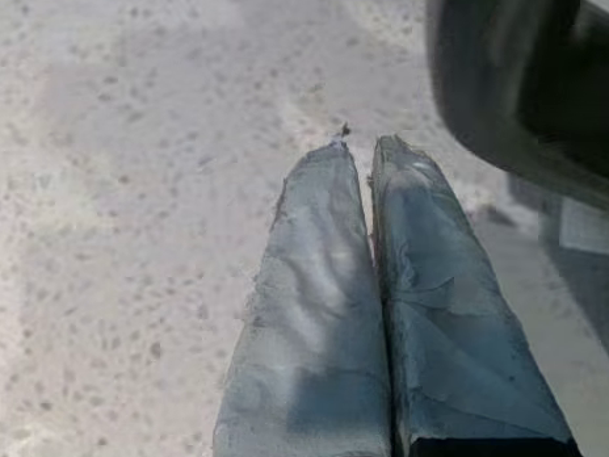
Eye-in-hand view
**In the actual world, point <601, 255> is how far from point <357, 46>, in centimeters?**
9.6cm

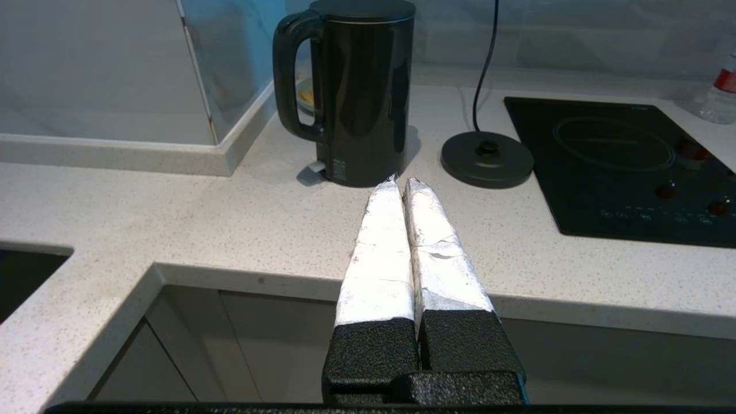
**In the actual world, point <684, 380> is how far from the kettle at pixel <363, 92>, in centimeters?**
57.3cm

